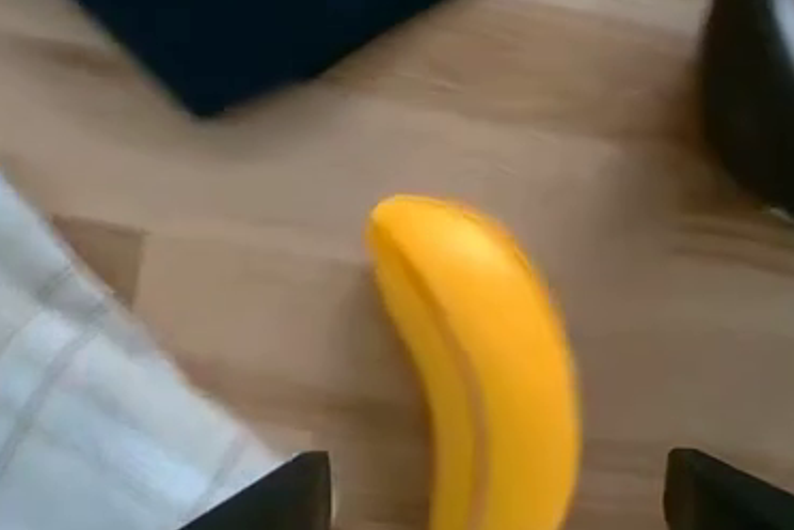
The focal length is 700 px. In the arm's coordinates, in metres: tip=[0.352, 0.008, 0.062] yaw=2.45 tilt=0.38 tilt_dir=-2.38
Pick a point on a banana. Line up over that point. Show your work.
Banana: pixel (481, 392)
Where the gripper would land: (481, 450)
Error right in the picture ≈ 0.000 m
Error up in the picture ≈ 0.013 m
Picture right, in the arm's axes = (cos(yaw), sin(yaw)) = (cos(2.45), sin(2.45)) = (-0.770, 0.638)
Picture up, in the arm's axes = (-sin(yaw), cos(yaw)) = (-0.638, -0.770)
Move = error right × picture right + error up × picture up = 0.000 × (-0.770, 0.638) + 0.013 × (-0.638, -0.770) = (-0.008, -0.010) m
New position = tip + move = (0.352, 0.008) + (-0.008, -0.010) = (0.344, -0.002) m
Length of the move = √((-0.008)² + (-0.010)²) = 0.013 m
Lined up before moving (within 0.02 m)? 0.013 < 0.02, so yes
